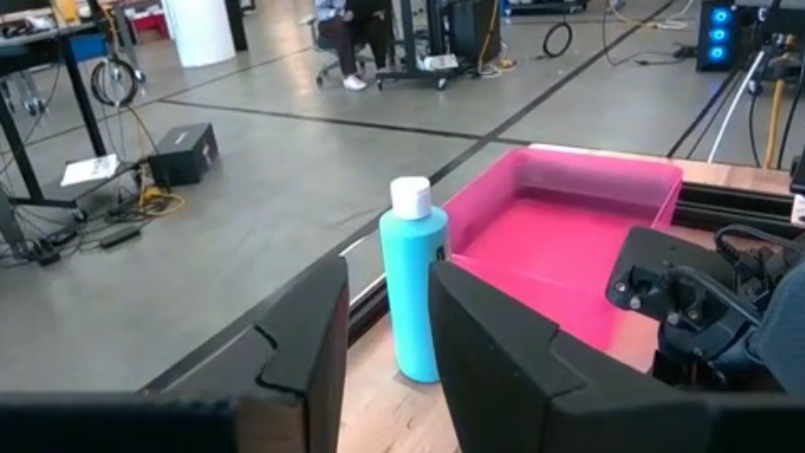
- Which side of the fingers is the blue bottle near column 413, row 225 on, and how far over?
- right 4.1 cm
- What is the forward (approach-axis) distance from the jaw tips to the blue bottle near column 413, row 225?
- 25.1 cm
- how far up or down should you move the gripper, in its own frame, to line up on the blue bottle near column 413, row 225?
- down 10.0 cm
